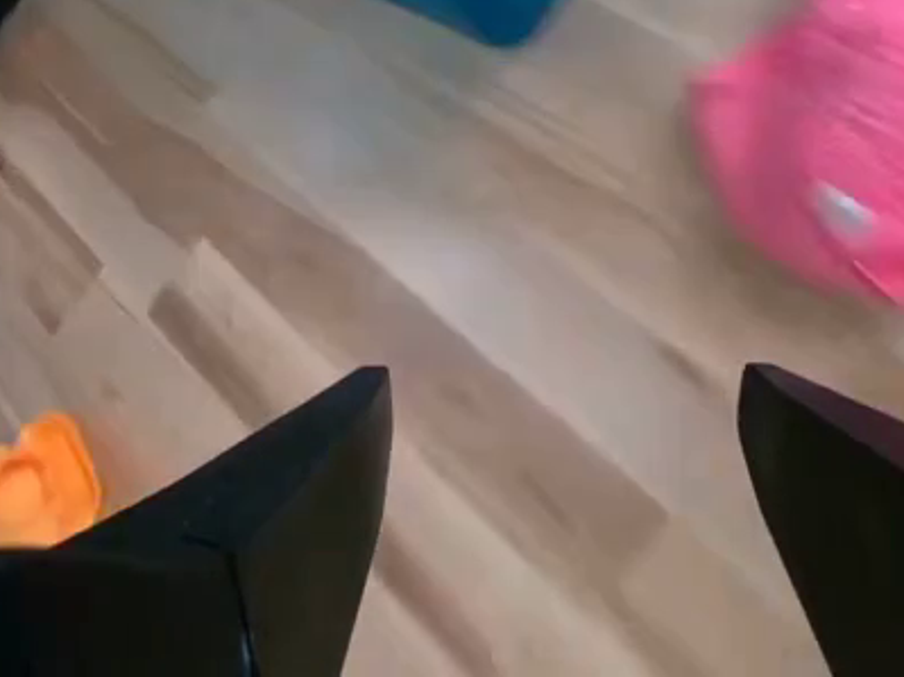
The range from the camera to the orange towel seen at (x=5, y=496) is 30 cm.
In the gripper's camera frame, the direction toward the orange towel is down.
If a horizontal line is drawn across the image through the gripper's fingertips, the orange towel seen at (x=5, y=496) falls below it.
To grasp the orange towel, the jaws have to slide left.
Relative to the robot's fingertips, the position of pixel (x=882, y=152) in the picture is higher.
